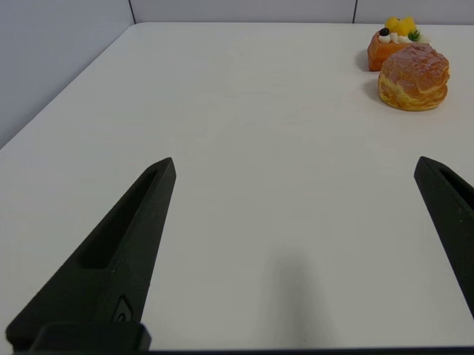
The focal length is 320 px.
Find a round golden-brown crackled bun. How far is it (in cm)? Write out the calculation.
Position in the image: (414, 77)
Edge pixels: (408, 110), (419, 43)
Span in the image = sqrt((419 - 408)^2 + (110 - 43)^2) = 68 px
Physical span ≈ 7.0 cm
Distance from the camera = focal length * physical span / span in the image = 320 * 7.0 / 68 = 32.9 cm
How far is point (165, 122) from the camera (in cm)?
33.4
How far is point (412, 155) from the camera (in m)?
0.293
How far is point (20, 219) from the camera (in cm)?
23.5
